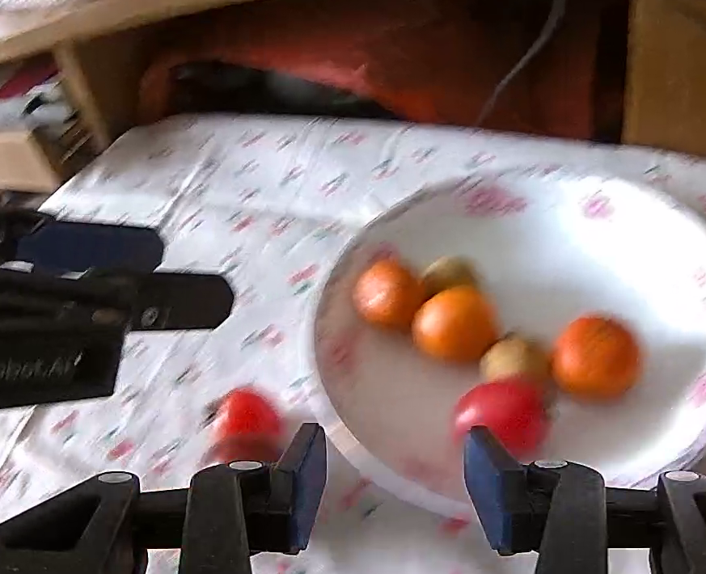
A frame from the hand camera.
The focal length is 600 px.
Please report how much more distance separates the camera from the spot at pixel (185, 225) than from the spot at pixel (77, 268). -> Looks like 18 cm.
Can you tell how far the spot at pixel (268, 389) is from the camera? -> Maybe 27 cm.
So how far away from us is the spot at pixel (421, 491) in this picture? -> 19 cm, roughly.
